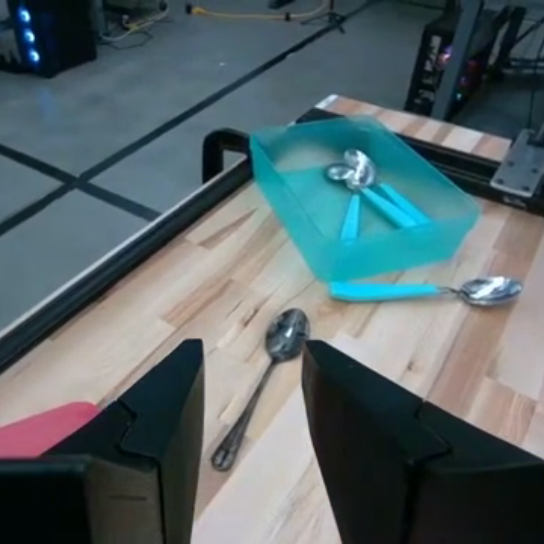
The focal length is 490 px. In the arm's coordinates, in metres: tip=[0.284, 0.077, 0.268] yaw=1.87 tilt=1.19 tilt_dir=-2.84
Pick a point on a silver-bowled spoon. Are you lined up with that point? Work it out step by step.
Silver-bowled spoon: pixel (289, 330)
Going straight down, the gripper lands: below the picture
Offset right in the picture ≈ 0.062 m
Offset up in the picture ≈ 0.242 m
Picture right, in the arm's axes = (cos(yaw), sin(yaw)) = (cos(1.87), sin(1.87)) = (-0.295, 0.956)
Picture up, in the arm's axes = (-sin(yaw), cos(yaw)) = (-0.956, -0.295)
Move = offset right × picture right + offset up × picture up = 0.062 × (-0.295, 0.956) + 0.242 × (-0.956, -0.295) = (-0.250, -0.012) m
Target = tip + move = (0.284, 0.077) + (-0.250, -0.012) = (0.034, 0.065) m
Distance to move = √((-0.250)² + (-0.012)²) = 0.250 m
Lined up (within 0.02 m)? 0.250 ≥ 0.02, so no
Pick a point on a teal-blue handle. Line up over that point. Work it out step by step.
Teal-blue handle: pixel (346, 292)
Going straight down, the gripper lands: below the picture
Offset right in the picture ≈ 0.129 m
Offset up in the picture ≈ 0.298 m
Picture right, in the arm's axes = (cos(yaw), sin(yaw)) = (cos(1.87), sin(1.87)) = (-0.295, 0.956)
Picture up, in the arm's axes = (-sin(yaw), cos(yaw)) = (-0.956, -0.295)
Move = offset right × picture right + offset up × picture up = 0.129 × (-0.295, 0.956) + 0.298 × (-0.956, -0.295) = (-0.323, 0.035) m
Target = tip + move = (0.284, 0.077) + (-0.323, 0.035) = (-0.039, 0.112) m
Distance to move = √((-0.323)² + 0.035²) = 0.325 m
Lined up before the move (within 0.02 m)? 0.325 ≥ 0.02, so no
